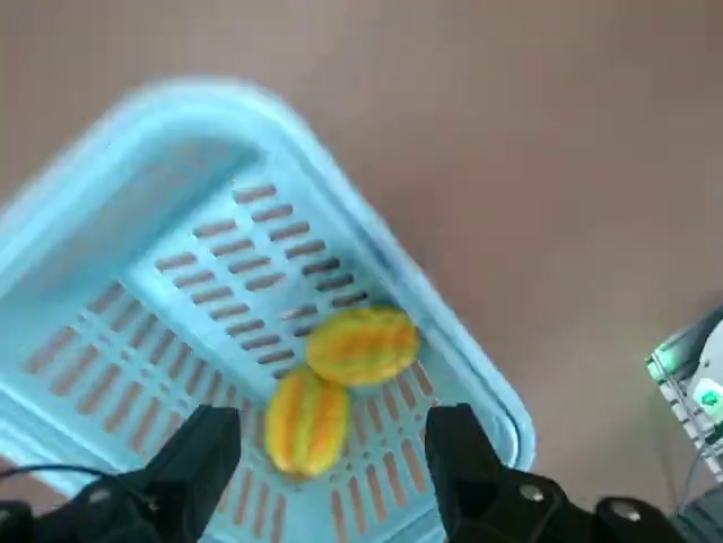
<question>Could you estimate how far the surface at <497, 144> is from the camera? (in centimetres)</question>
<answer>39.3 cm.</answer>
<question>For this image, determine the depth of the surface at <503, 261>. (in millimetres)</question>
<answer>435 mm.</answer>
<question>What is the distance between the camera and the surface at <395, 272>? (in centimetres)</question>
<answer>22.6 cm.</answer>
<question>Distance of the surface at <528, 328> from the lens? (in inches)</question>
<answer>18.4 in.</answer>
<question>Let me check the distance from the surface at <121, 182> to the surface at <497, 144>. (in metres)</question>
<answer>0.310 m.</answer>
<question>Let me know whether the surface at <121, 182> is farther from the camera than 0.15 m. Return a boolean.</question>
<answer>True</answer>
